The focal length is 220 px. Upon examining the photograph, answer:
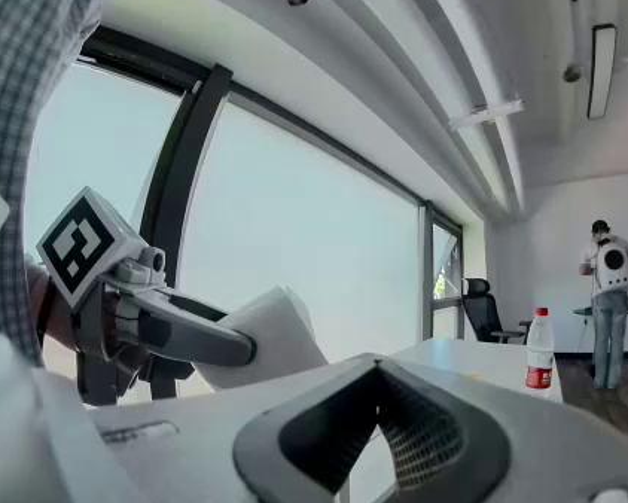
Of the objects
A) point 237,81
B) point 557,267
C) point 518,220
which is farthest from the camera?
point 518,220

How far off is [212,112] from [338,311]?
3.382 feet

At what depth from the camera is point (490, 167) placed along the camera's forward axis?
130.2 cm

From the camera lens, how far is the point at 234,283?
87.8 cm

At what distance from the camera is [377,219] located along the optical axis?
138.4 centimetres

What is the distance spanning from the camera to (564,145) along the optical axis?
1708mm

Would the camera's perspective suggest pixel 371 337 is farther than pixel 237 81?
Yes

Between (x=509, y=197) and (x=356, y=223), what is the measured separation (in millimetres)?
1979

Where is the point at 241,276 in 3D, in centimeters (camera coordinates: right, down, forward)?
(-28.2, 9.5, 89.7)

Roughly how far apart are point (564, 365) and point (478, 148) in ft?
9.062

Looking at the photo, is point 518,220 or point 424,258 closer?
point 424,258

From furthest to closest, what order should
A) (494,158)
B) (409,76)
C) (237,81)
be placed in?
1. (494,158)
2. (409,76)
3. (237,81)

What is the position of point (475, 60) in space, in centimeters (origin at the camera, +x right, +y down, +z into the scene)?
(63.2, -84.3, 61.2)

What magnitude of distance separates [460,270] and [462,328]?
668 millimetres

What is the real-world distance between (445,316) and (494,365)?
165.2 centimetres

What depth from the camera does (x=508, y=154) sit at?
3.662 feet

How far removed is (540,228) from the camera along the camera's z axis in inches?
77.99

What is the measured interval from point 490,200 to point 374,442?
97.30 inches

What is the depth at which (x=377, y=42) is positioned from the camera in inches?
28.45

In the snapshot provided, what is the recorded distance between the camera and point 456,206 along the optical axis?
65.39 inches

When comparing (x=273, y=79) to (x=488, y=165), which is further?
(x=488, y=165)

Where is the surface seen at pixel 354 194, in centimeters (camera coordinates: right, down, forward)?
(23.1, -33.8, 128.0)

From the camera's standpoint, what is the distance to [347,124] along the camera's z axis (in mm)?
963
